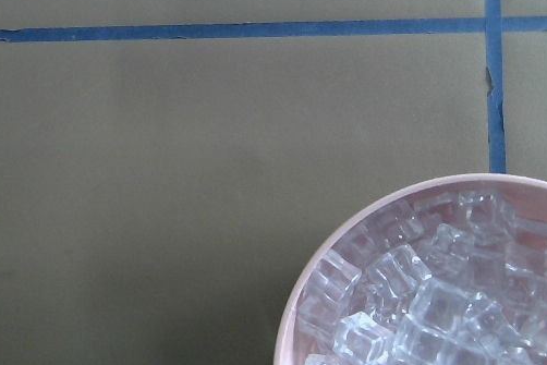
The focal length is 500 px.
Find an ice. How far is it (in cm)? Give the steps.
Position in the image: (361, 341)
Edges: (339, 322), (385, 361)
Span in the image = sqrt((385 - 339)^2 + (361 - 322)^2) = 60 px
Physical span: about 3.1 cm
Depth = focal length * physical span / span in the image = 500 * 3.1 / 60 = 25.8 cm
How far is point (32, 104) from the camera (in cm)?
36.7
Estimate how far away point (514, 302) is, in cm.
27.3
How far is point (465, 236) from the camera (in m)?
0.272
